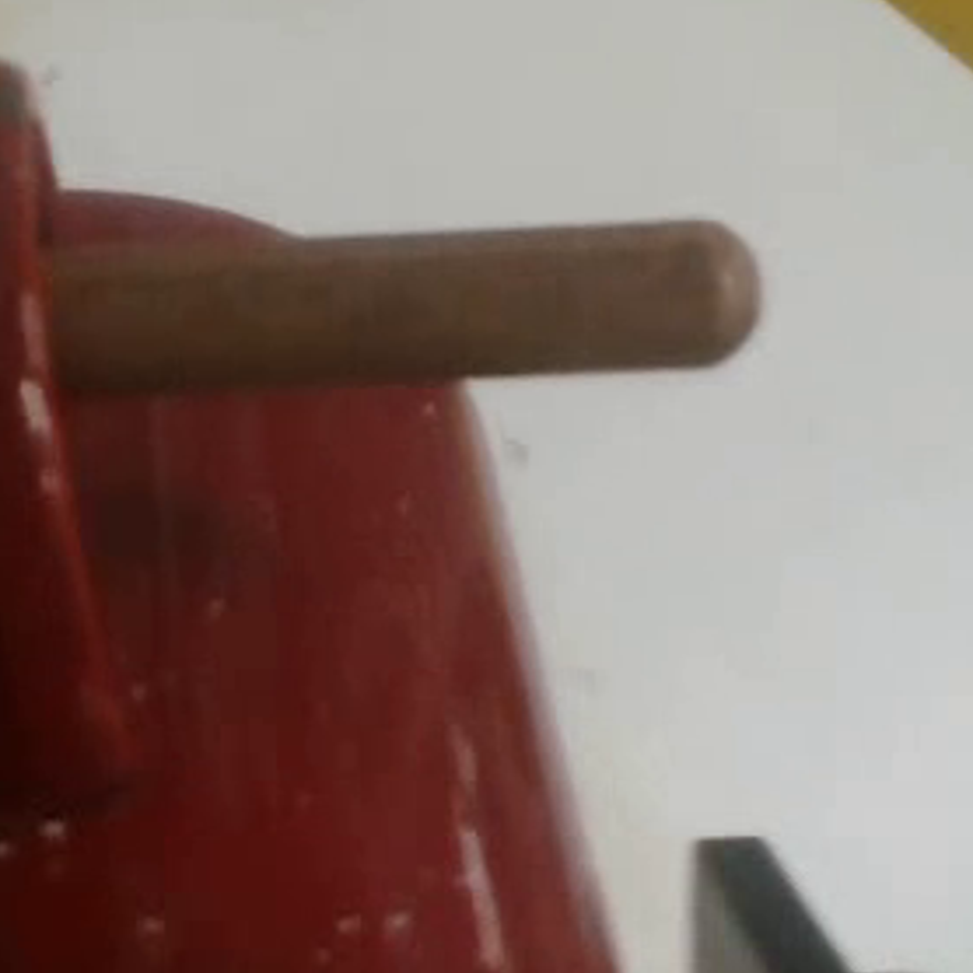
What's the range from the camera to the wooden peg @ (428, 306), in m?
Roughly 0.130m from the viewpoint.
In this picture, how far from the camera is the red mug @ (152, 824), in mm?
128mm or so.
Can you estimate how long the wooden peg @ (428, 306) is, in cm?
I'd put the wooden peg @ (428, 306) at 4.3cm.
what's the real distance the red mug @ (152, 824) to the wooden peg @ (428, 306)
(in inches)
Best guess: 1.4in.
